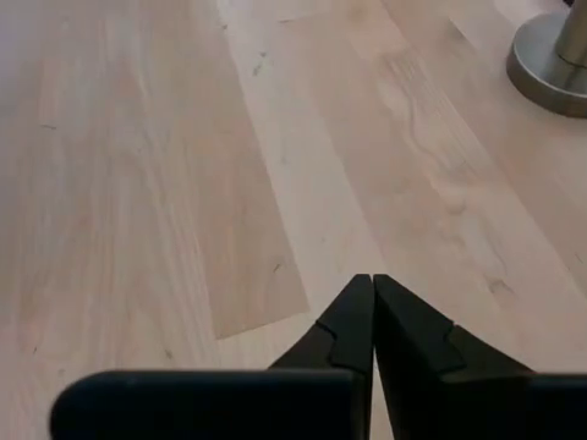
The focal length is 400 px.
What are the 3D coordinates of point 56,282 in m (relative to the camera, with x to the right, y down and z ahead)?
(-0.124, 0.033, 0.220)

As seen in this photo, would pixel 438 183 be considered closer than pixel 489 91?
Yes

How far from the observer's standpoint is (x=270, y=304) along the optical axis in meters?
0.204

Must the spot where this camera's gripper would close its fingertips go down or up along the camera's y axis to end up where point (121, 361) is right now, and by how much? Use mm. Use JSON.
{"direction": "down", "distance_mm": 48}

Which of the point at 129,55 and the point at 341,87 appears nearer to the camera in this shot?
the point at 341,87

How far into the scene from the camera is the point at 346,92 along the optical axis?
0.940ft

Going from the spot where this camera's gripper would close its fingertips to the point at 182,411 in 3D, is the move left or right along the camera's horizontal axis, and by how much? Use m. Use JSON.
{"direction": "left", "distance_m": 0.031}

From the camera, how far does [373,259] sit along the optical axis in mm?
213

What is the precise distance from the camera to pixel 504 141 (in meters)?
0.252

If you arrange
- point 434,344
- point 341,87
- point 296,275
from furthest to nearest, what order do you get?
1. point 341,87
2. point 296,275
3. point 434,344

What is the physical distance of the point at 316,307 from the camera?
0.201m

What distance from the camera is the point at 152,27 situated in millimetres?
343

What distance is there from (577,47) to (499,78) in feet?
0.173

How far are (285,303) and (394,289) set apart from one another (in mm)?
118

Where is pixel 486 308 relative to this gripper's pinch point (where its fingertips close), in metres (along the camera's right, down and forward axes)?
(0.077, 0.026, 0.085)

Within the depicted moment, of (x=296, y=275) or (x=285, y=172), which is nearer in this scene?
(x=296, y=275)

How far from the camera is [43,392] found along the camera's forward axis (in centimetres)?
19.0

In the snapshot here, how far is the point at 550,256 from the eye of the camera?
8.06 inches

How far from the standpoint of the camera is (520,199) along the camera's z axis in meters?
0.226

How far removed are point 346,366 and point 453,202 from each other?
19.5 centimetres

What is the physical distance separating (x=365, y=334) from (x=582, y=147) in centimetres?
26.0

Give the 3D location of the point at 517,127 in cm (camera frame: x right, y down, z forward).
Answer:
(15.4, -6.4, 25.8)

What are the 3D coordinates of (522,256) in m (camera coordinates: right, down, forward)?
(0.126, 0.020, 0.206)

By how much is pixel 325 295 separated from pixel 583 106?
0.720ft

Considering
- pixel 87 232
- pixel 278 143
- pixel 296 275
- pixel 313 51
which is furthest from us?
pixel 313 51

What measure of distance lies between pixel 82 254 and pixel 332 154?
0.155 metres

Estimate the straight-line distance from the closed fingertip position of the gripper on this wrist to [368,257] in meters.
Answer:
0.108
